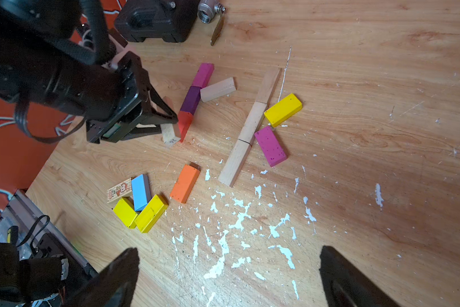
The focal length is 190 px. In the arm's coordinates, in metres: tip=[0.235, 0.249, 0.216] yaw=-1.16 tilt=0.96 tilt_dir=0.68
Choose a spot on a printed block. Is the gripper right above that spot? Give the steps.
Printed block: pixel (118, 191)
Going straight down, the gripper lands at: (280, 251)
Offset right in the picture ≈ -0.308 m
Offset up in the picture ≈ 0.097 m
Picture right, in the arm's axes = (cos(yaw), sin(yaw)) = (cos(-1.16), sin(-1.16)) = (0.399, -0.917)
Picture up, in the arm's axes = (-sin(yaw), cos(yaw)) = (0.917, 0.399)
Move = offset right × picture right + offset up × picture up = -0.308 × (0.399, -0.917) + 0.097 × (0.917, 0.399) = (-0.034, 0.321) m
Target = tip + move = (0.235, 0.249) + (-0.034, 0.321) = (0.201, 0.570) m
Distance to move = √((-0.034)² + 0.321²) = 0.323 m
Lined up (within 0.02 m)? 0.323 ≥ 0.02, so no
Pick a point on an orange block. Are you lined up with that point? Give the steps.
Orange block: pixel (184, 183)
Going straight down, the gripper lands at: (280, 251)
Offset right in the picture ≈ -0.155 m
Offset up in the picture ≈ 0.099 m
Picture right, in the arm's axes = (cos(yaw), sin(yaw)) = (cos(-1.16), sin(-1.16)) = (0.399, -0.917)
Picture up, in the arm's axes = (-sin(yaw), cos(yaw)) = (0.917, 0.399)
Move = offset right × picture right + offset up × picture up = -0.155 × (0.399, -0.917) + 0.099 × (0.917, 0.399) = (0.029, 0.182) m
Target = tip + move = (0.235, 0.249) + (0.029, 0.182) = (0.264, 0.431) m
Distance to move = √(0.029² + 0.182²) = 0.184 m
Lined up (within 0.02 m)? 0.184 ≥ 0.02, so no
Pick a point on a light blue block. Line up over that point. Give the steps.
Light blue block: pixel (140, 192)
Going straight down, the gripper lands at: (280, 251)
Offset right in the picture ≈ -0.252 m
Offset up in the picture ≈ 0.090 m
Picture right, in the arm's axes = (cos(yaw), sin(yaw)) = (cos(-1.16), sin(-1.16)) = (0.399, -0.917)
Picture up, in the arm's axes = (-sin(yaw), cos(yaw)) = (0.917, 0.399)
Move = offset right × picture right + offset up × picture up = -0.252 × (0.399, -0.917) + 0.090 × (0.917, 0.399) = (-0.018, 0.267) m
Target = tip + move = (0.235, 0.249) + (-0.018, 0.267) = (0.217, 0.516) m
Distance to move = √((-0.018)² + 0.267²) = 0.268 m
Lined up before moving (within 0.02 m)? 0.268 ≥ 0.02, so no
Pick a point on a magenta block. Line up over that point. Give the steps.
Magenta block: pixel (271, 146)
Going straight down, the gripper lands at: (280, 251)
Offset right in the picture ≈ 0.002 m
Offset up in the picture ≈ 0.143 m
Picture right, in the arm's axes = (cos(yaw), sin(yaw)) = (cos(-1.16), sin(-1.16)) = (0.399, -0.917)
Picture up, in the arm's axes = (-sin(yaw), cos(yaw)) = (0.917, 0.399)
Move = offset right × picture right + offset up × picture up = 0.002 × (0.399, -0.917) + 0.143 × (0.917, 0.399) = (0.132, 0.055) m
Target = tip + move = (0.235, 0.249) + (0.132, 0.055) = (0.367, 0.304) m
Distance to move = √(0.132² + 0.055²) = 0.143 m
Lined up before moving (within 0.02 m)? 0.143 ≥ 0.02, so no
